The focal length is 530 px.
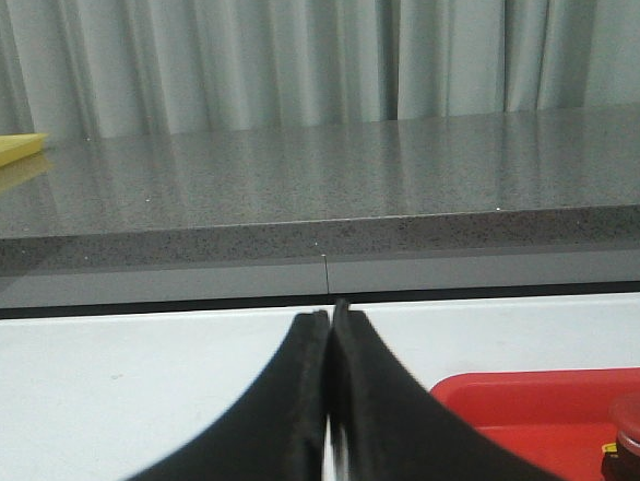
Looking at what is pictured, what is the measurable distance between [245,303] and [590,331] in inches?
13.56

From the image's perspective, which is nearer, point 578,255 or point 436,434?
point 436,434

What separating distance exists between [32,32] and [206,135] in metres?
0.405

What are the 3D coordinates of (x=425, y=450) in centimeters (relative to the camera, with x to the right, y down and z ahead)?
(1.3, 2.5, 6.5)

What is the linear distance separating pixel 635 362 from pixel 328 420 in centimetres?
42.9

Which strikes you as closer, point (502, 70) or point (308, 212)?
point (308, 212)

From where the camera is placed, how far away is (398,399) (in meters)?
0.080

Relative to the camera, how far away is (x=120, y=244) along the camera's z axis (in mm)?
570

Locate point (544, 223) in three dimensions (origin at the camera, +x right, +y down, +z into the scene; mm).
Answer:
(219, -17, 522)

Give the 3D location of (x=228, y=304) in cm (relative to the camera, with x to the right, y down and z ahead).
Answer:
(-10.1, 7.0, 59.6)

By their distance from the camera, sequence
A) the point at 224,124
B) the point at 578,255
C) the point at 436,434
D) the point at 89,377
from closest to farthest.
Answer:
the point at 436,434 → the point at 89,377 → the point at 578,255 → the point at 224,124

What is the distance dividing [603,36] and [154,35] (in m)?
0.898

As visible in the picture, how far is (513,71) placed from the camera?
106.3 cm

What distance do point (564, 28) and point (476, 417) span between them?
0.910 metres

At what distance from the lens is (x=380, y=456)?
0.209ft

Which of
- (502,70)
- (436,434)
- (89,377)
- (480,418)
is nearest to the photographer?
(436,434)

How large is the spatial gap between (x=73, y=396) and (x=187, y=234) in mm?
181

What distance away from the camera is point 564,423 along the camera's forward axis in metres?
0.378

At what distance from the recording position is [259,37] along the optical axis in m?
1.091

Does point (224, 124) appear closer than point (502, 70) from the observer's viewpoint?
No

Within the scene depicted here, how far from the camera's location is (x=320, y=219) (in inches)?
21.54

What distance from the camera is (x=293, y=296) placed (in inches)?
23.25

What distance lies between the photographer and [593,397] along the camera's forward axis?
0.376 meters
